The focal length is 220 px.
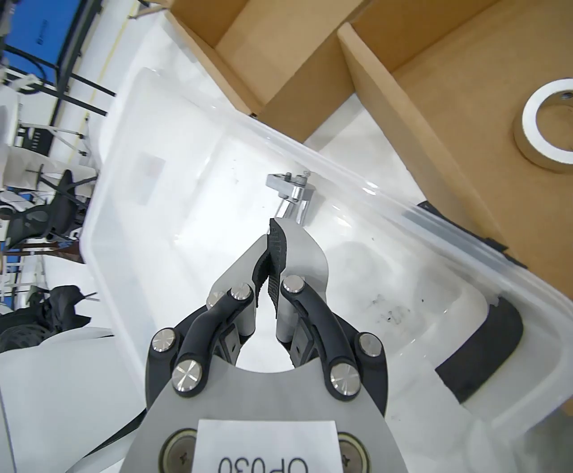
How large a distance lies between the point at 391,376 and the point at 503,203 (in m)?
0.14

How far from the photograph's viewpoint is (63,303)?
1.26 m

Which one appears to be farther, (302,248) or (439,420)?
(439,420)

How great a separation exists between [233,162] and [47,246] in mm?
2347

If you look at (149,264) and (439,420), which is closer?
(439,420)

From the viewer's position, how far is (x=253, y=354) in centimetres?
22.0

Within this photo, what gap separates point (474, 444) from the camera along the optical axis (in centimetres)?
12.1

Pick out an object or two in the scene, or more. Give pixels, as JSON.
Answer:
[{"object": "ring", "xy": [524, 138]}]

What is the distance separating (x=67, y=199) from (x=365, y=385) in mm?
2360

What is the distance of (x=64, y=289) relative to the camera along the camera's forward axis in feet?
4.32

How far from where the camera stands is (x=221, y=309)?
0.08m

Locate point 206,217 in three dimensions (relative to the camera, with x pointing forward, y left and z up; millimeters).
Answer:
(267, 89, 14)

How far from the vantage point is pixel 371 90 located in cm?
12.2

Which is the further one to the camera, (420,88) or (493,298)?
(420,88)

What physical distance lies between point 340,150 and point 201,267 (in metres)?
0.21

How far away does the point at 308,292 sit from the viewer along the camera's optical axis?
8.2 centimetres

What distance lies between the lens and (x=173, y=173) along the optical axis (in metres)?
0.31

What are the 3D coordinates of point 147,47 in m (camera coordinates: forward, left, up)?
(0.377, 0.239, 0.335)
